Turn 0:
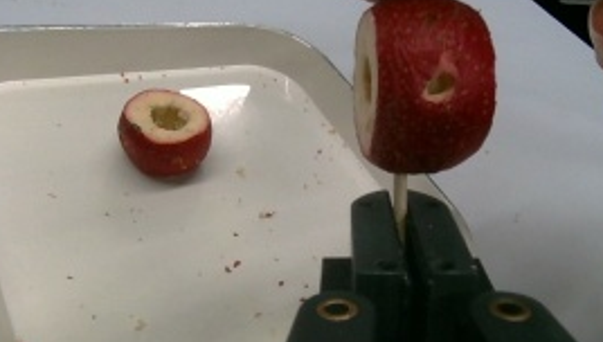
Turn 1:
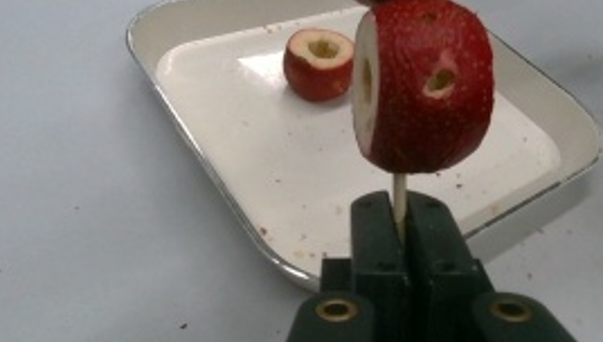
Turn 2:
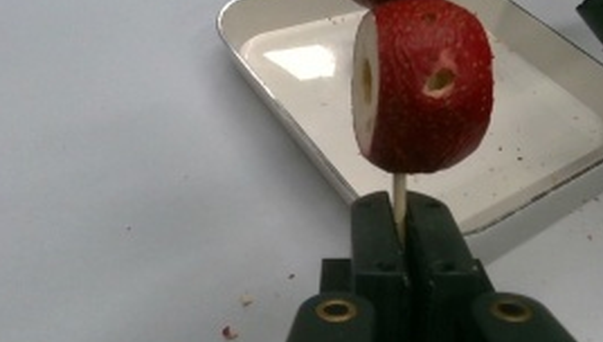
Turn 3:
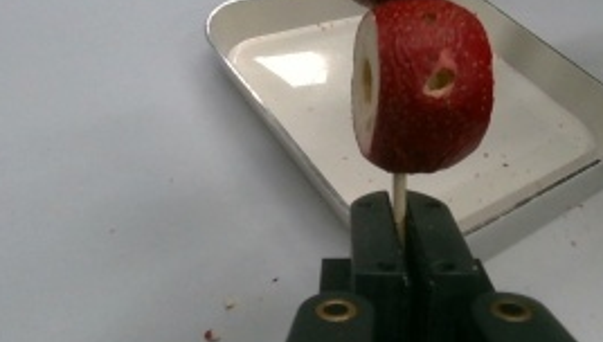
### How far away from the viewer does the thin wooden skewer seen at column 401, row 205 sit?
0.089 m

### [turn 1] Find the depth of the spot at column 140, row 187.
0.166 m

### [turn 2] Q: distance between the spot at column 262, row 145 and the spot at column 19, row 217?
0.083 m

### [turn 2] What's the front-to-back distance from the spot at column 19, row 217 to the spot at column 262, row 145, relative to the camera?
0.030 m

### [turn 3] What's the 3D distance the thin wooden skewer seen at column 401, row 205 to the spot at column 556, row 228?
0.120 m

